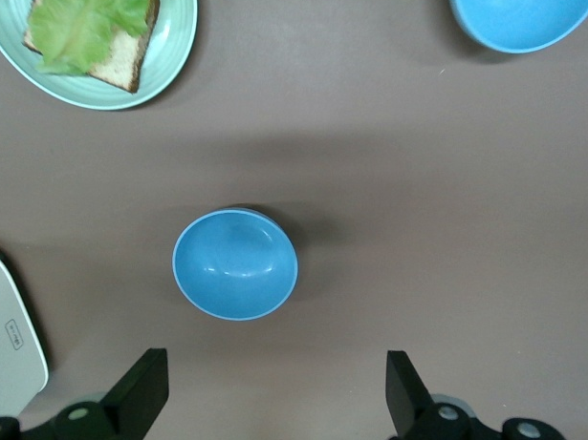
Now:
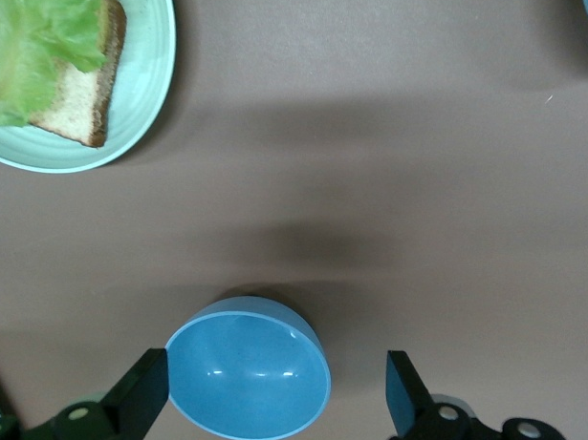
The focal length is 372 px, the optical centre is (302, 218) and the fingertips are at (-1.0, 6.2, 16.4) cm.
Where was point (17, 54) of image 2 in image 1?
[84, 22]
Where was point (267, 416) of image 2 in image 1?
[249, 302]
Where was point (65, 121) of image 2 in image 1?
[111, 72]
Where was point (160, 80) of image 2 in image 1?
[182, 46]
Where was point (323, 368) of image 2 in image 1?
[293, 263]
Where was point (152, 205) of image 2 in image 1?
[168, 141]
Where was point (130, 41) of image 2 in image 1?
[161, 18]
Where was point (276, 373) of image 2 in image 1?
[256, 271]
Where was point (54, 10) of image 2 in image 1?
out of view
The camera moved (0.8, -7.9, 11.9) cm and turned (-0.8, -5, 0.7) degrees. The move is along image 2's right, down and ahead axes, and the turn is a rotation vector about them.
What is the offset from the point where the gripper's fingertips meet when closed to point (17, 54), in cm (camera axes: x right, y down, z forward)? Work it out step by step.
Same point in image 1: (84, 22)
Lens distortion: small
Without the rotation = (84, 22) rotated by (0.8, 5, -0.7) degrees = (122, 27)
Parallax in x = 122 − 17 = 105 px
Pixels from centre = 122 − 302 = -180 px
Depth = (focal length × move right − pixels from centre × move ahead) ÷ parallax = (372 × 0.8 − (-180) × 11.9) ÷ 105 = (297.6 − (-2142)) ÷ 105 = 2439.6 ÷ 105 = 23.2 cm
Right of the camera ≈ -17.9 cm
Down from the camera ≈ -10.4 cm
Offset = (right, down, depth) − fingertips = (-17.9, -10.4, 23.2) − (-1.0, 6.2, 16.4) = (-16.9, -16.6, 6.8) cm
Between the fingers? no
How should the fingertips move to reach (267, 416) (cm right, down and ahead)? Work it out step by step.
Same point in image 1: (249, 302)
Lens distortion: small
Without the rotation = (249, 302) rotated by (0.8, 5, -0.7) degrees = (283, 296)
Parallax in y = 296 − 416 = -120 px
Pixels from centre = 296 − 218 = 78 px
Depth = (focal length × move down − pixels from centre × move ahead) ÷ parallax = (372 × (-7.9) − 78 × 11.9) ÷ (-120) = (-2938.8 − 928.2) ÷ (-120) = -3867 ÷ (-120) = 32.2 cm
Right of the camera ≈ -3.1 cm
Down from the camera ≈ 17.3 cm
Offset = (right, down, depth) − fingertips = (-3.1, 17.3, 32.2) − (-1.0, 6.2, 16.4) = (-2.1, 11.1, 15.8) cm
Between the fingers? no
